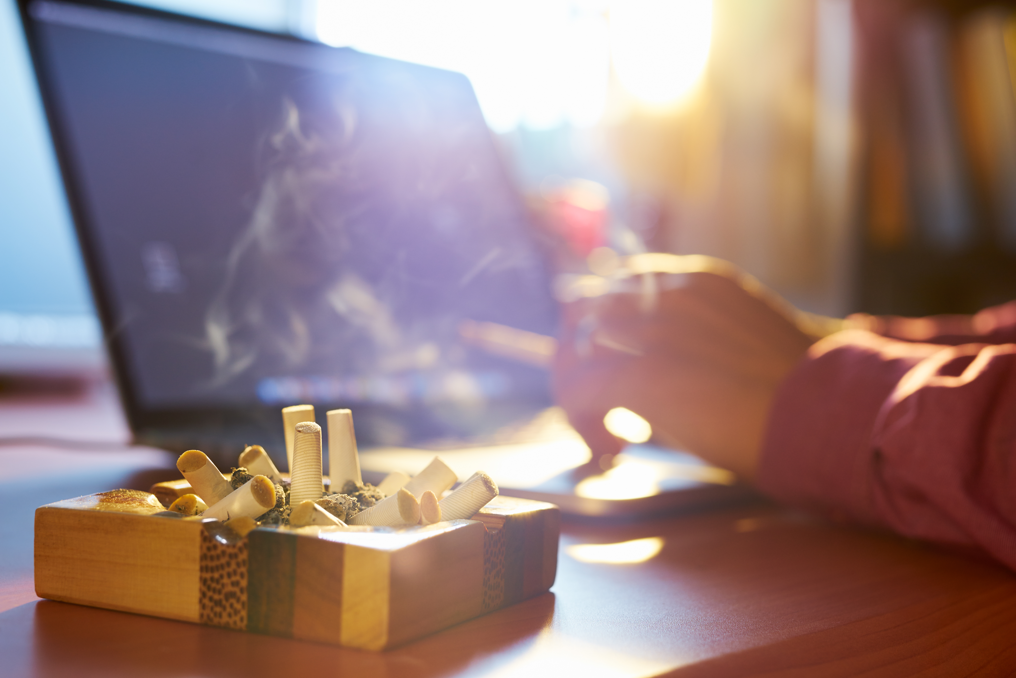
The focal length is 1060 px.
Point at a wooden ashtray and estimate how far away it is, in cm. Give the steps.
Location: (295, 569)
Endpoints: (39, 561), (555, 573)
Size in pixels = sqrt((555 - 39)**2 + (573 - 561)**2) = 516 px
Actual size ~ 13.5 cm
Depth = focal length * actual size / size in pixels = 1060 * 13.5 / 516 = 27.7 cm
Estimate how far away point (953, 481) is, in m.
0.378
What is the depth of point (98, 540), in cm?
28.5
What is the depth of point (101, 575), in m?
0.285
